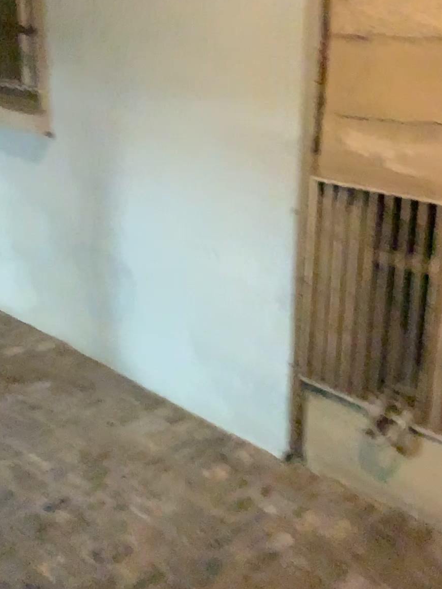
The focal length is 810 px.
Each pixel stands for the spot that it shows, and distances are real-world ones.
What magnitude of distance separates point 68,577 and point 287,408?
0.81 metres

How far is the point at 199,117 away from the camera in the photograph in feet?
8.64

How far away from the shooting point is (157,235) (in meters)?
2.99

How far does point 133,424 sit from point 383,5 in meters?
1.69

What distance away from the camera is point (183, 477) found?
255 cm

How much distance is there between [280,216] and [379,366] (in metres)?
0.52

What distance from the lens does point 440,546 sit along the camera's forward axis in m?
2.08

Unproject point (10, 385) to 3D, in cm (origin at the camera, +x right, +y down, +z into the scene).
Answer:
(-86, 38, 340)

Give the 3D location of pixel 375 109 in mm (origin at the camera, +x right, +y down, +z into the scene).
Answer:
(397, -475, 2063)

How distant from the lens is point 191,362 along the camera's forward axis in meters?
2.93

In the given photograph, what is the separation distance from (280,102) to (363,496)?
115cm

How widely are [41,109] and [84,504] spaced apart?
195cm

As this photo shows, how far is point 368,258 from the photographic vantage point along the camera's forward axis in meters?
2.20

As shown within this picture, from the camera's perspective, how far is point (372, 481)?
2.31 metres

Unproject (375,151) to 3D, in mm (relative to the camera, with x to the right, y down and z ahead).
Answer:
(402, -371, 2089)

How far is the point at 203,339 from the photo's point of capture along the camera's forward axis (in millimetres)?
2846

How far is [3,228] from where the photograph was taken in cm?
437
